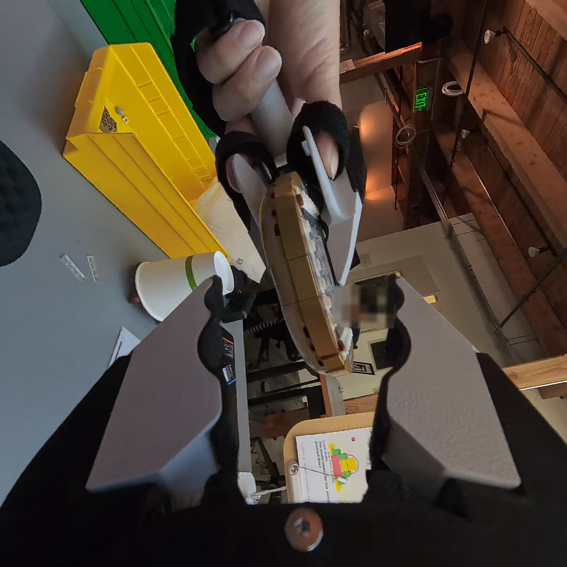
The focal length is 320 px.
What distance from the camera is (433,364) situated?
8.2 centimetres

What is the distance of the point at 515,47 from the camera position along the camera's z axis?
3.586m

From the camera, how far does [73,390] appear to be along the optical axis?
0.337 m

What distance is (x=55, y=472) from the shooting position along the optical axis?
0.063 metres

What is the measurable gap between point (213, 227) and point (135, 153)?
8.45 inches

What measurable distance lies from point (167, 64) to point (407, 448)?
2.482 feet

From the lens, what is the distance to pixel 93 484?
61 millimetres

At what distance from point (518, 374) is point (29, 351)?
10.201 feet

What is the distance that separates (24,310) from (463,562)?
1.245 feet

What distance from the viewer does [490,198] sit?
4753 mm

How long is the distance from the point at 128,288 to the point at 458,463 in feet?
1.560

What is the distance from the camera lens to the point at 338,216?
175 millimetres

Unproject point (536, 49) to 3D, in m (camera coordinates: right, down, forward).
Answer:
(2.636, -2.384, 3.289)

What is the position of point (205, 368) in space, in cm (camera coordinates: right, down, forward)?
(-2.0, 2.3, 8.6)

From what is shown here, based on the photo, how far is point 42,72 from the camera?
43.6cm

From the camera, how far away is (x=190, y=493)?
0.067 metres

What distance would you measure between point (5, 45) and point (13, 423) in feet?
1.296

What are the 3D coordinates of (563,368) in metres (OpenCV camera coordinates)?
(2.274, 0.701, 2.375)
